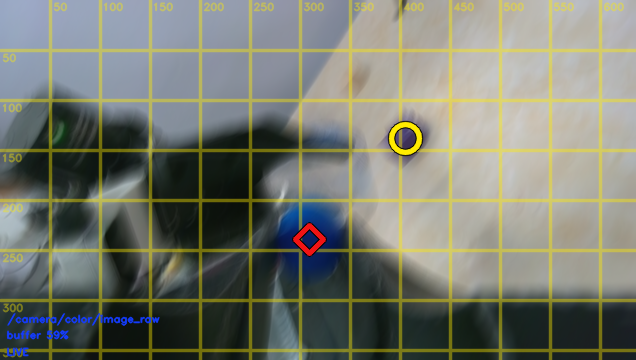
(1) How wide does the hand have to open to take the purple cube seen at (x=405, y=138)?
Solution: Around 46 mm
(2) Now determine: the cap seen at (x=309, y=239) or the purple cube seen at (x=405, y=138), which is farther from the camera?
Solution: The purple cube
